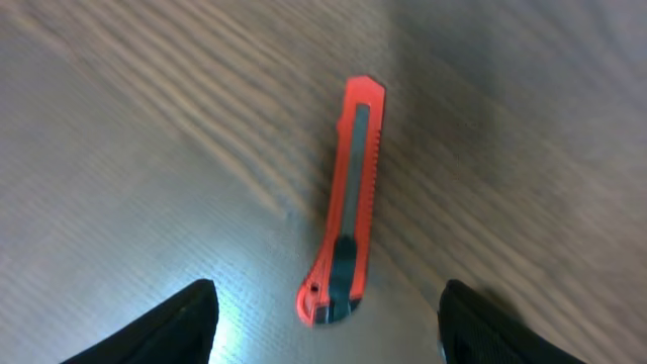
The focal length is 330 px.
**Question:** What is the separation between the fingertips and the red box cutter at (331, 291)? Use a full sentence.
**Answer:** The red box cutter at (331, 291) is located 4 inches from the end effector's fingertips.

